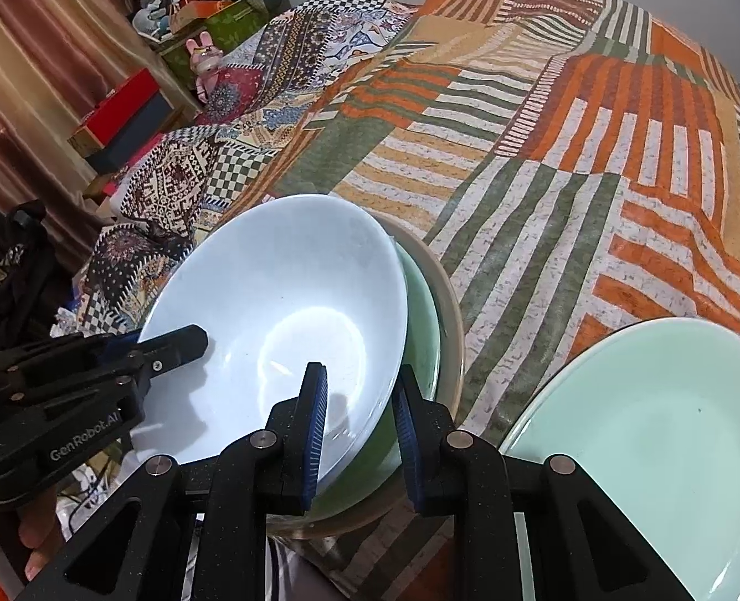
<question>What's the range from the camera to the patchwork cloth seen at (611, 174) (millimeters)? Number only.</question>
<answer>163</answer>
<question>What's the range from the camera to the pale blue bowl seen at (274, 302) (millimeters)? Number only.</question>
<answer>180</answer>
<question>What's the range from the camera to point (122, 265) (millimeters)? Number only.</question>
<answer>454</answer>
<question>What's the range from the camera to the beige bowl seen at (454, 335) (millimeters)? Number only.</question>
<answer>143</answer>
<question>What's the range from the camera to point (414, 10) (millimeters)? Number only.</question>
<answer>620</answer>
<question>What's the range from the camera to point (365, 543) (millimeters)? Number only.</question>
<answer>130</answer>
